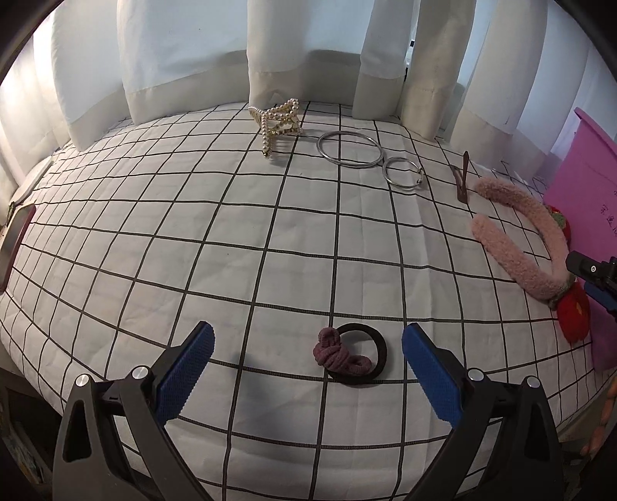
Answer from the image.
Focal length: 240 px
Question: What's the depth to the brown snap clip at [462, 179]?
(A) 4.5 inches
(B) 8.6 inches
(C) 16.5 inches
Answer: B

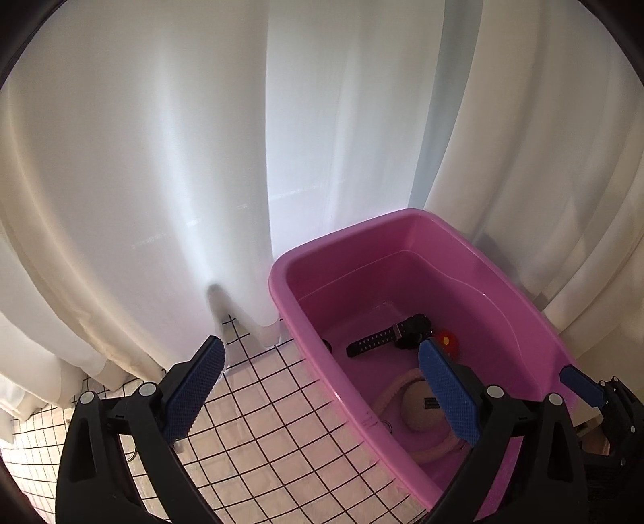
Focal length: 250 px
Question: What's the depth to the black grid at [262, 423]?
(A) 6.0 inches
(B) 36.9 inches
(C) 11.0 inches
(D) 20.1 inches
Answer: C

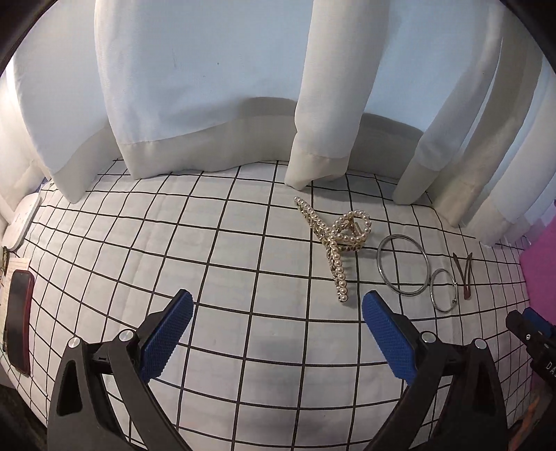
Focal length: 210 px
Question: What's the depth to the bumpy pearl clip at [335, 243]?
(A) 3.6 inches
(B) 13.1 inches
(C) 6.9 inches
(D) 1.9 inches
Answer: C

